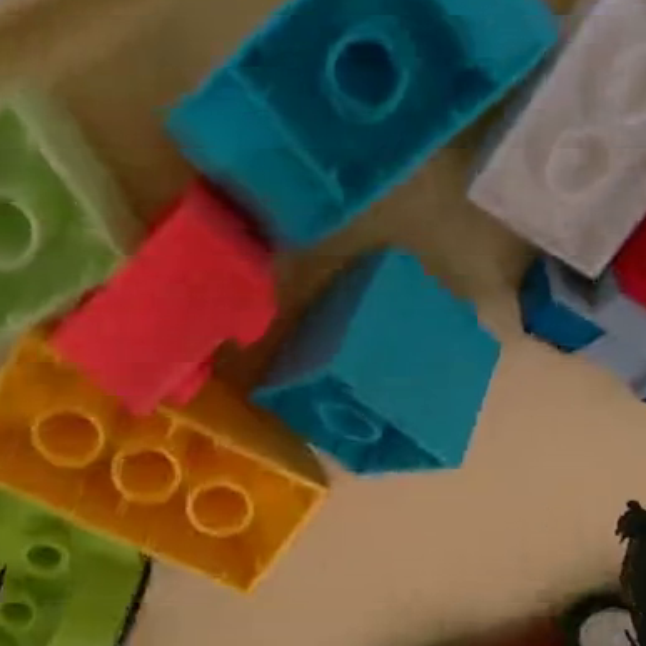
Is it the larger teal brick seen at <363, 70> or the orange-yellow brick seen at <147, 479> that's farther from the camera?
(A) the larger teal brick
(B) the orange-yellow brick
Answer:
B
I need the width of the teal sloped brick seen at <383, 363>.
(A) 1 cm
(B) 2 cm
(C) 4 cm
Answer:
C
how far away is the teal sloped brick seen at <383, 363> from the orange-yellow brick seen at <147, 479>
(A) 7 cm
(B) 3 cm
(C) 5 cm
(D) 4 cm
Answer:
C
